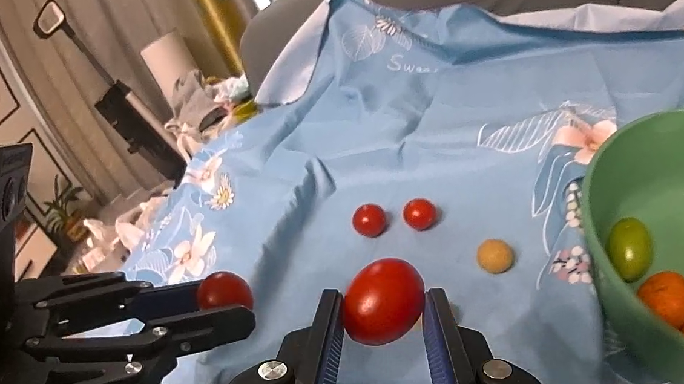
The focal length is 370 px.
In a mirrored copy of the camera image, which side of the green fruit near (628, 240) would the oval red tomato near (386, 295) appear on: left or right?
A. right
B. left
Answer: A
Does the blue floral cloth near (474, 112) come before or after the image centre in a right-to-left scan?
A. before
B. after
Answer: A
If the camera's view of one object were obstructed by the other after lining them up, which would be doing the obstructing, the oval red tomato near (386, 295) or the green fruit near (628, 240)?
A. the green fruit
B. the oval red tomato
Answer: B
Told to pick the object farther left in the photo, which should the robot choose: the oval red tomato near (386, 295) or the green fruit near (628, 240)?
A. the green fruit
B. the oval red tomato
Answer: B
